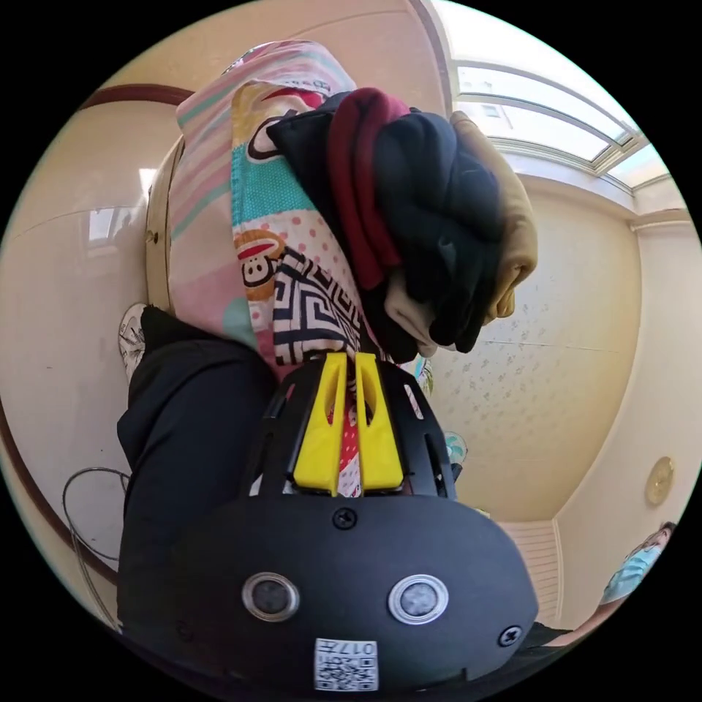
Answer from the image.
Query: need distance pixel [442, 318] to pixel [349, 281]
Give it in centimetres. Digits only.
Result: 14.8
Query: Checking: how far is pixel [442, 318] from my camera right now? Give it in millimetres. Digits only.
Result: 287
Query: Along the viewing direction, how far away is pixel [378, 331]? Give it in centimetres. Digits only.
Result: 36.0
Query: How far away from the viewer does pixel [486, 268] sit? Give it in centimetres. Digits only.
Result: 20.2
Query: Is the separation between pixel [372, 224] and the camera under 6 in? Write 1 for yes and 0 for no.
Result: 0
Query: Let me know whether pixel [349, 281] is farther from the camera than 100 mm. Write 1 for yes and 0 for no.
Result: 1
